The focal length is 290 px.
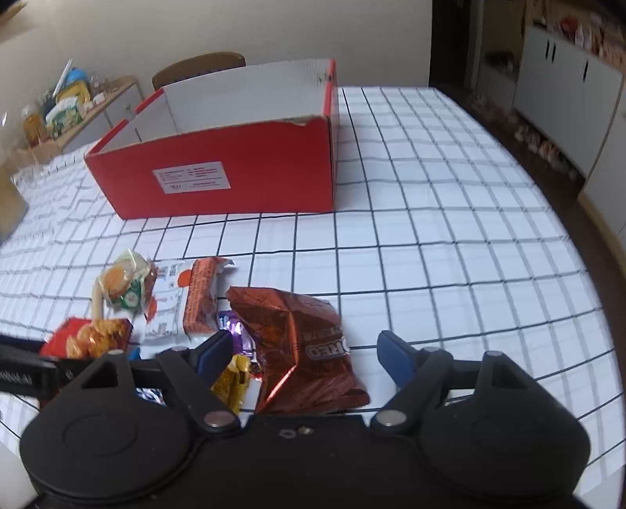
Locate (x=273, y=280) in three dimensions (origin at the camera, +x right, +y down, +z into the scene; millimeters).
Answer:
(-28, 12, 247)

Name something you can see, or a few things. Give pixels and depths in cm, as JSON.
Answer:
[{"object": "copper Oreo bag", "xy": [297, 337], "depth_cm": 14.7}, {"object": "wooden chair", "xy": [196, 67], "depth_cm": 90.6}]

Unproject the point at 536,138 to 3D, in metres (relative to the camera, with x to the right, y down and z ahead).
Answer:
(1.769, -0.986, 1.548)

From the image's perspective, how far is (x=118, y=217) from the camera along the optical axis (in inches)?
13.26

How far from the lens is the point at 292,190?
0.27 meters

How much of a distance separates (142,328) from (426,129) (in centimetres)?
45.0

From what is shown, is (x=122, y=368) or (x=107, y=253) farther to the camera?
(x=107, y=253)

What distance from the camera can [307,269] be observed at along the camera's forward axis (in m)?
0.25

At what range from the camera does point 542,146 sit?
1.50 m

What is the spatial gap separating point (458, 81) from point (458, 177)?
9.765 ft

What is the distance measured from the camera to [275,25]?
0.84m

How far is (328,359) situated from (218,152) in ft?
0.64

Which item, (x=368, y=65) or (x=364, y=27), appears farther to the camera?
(x=368, y=65)

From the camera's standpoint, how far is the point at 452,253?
0.24 metres

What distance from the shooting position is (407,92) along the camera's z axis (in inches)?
18.81

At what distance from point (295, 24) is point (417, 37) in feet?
1.65

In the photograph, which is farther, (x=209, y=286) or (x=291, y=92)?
(x=291, y=92)

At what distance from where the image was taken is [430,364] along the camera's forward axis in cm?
8.1
